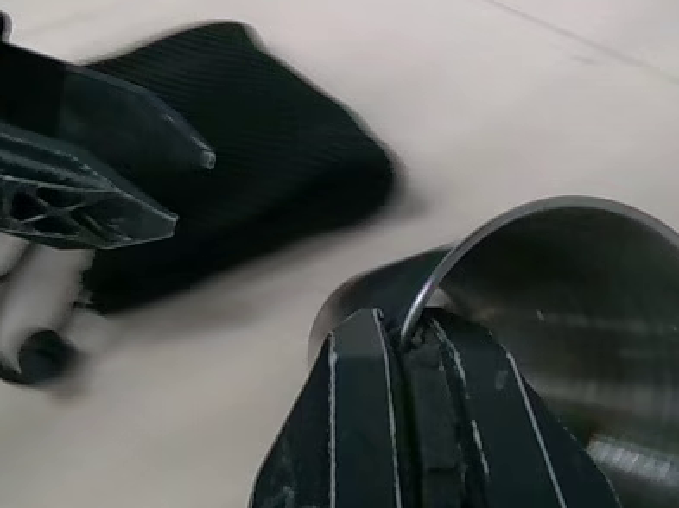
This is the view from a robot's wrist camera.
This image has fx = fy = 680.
How distant is the surface at (196,360) from the surface at (418,477)? A rough figure will do.
5 inches

What depth does the camera see the surface at (648,68) at? A rough figure will do.
11 inches

Relative to the camera, is the surface at (367,460) nearer than the surface at (104,310)?
yes

Distance of the surface at (196,360) from the lens? A rough figure will do.
8 inches

What's the camera depth reading for the surface at (168,232)? A rough figure will do.
7 inches

